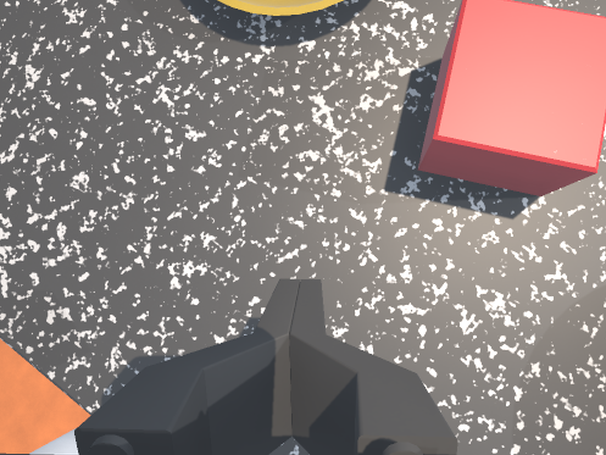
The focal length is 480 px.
| nearer of the surface at (601, 299) and the cube at pixel (521, 95) | cube at pixel (521, 95) |
| estimated depth of the surface at (579, 256) (cm) | 16.3 |
| range to the surface at (42, 121) (cm) | 19.6 |
| distance camera to the surface at (43, 403) (cm) | 105.0 |
